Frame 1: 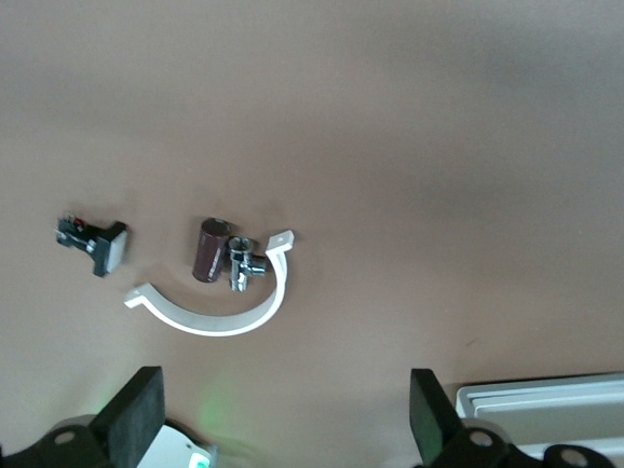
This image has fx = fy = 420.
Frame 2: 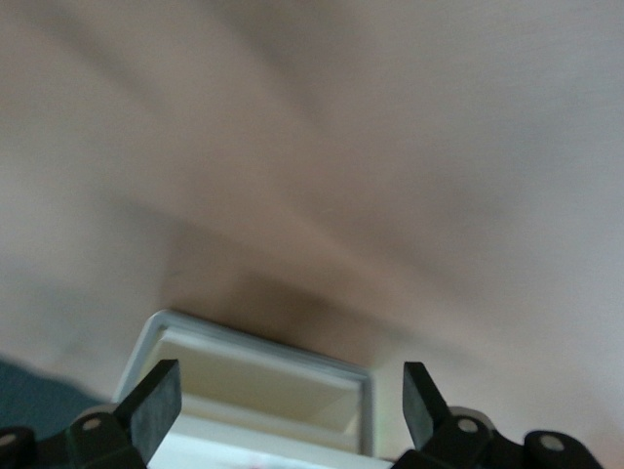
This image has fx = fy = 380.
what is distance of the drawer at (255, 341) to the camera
450 millimeters
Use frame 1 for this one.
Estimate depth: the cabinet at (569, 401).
530 millimeters
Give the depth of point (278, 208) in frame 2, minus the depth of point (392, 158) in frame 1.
-84 millimeters
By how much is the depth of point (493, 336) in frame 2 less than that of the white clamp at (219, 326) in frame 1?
89 millimeters
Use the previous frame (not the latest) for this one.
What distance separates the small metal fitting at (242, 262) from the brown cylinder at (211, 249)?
36 millimeters
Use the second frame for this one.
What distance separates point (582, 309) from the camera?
334 millimeters
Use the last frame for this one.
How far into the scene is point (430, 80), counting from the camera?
205 millimeters
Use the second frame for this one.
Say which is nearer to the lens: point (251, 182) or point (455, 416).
point (455, 416)
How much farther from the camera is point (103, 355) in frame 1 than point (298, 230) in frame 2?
217 millimeters
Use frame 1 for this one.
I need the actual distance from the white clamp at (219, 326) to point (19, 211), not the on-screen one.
232 millimeters
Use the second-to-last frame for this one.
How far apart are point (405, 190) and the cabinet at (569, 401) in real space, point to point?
377 millimeters
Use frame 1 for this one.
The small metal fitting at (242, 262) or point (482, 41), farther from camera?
the small metal fitting at (242, 262)
